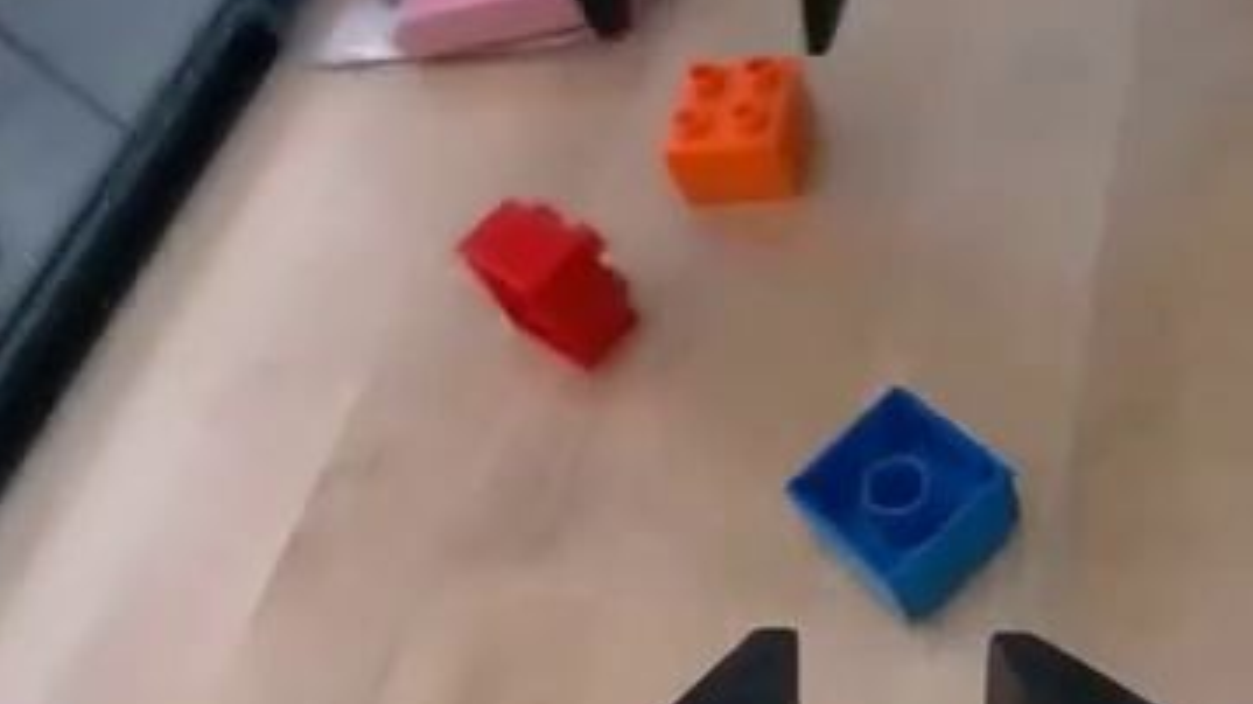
Give me the width of the orange cube at (736, 145), please. I need it in cm. Round it. Just the number.
4
What's the camera's distance to the orange cube at (736, 145) in cm? Round it. Just the number.
28
